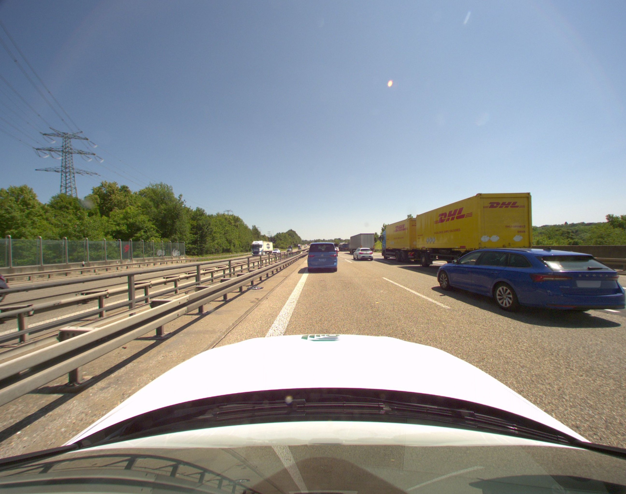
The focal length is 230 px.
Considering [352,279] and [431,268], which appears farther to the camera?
[431,268]

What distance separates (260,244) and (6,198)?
41.8 meters

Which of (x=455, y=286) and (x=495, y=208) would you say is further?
(x=495, y=208)

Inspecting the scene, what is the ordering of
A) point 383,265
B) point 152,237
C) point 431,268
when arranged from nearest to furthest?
1. point 431,268
2. point 383,265
3. point 152,237

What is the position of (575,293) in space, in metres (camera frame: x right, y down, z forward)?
(4.66, 0.85, 4.24)

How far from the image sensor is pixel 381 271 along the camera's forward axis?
14.5 m

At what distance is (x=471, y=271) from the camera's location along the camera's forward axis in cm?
666

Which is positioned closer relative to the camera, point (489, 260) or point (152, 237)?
point (489, 260)

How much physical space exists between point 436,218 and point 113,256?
36510 millimetres

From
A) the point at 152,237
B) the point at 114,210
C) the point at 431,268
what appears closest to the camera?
the point at 431,268

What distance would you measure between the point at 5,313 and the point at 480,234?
1477 cm

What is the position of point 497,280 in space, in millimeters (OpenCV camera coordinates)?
(4389, 847, 5707)

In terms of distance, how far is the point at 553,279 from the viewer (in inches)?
177

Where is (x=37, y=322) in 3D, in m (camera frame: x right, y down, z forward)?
(-6.60, 1.80, 5.53)

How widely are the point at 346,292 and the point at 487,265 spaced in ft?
13.2

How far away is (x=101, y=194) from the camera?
41.5 m

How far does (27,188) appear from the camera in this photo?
39.4 metres

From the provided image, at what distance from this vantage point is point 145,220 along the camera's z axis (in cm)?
3574

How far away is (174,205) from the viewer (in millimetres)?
41160

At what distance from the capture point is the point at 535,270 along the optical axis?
4.83 m

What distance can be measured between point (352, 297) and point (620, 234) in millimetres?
59152

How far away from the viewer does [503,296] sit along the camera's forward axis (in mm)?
5564

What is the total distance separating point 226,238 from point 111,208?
94.3 ft
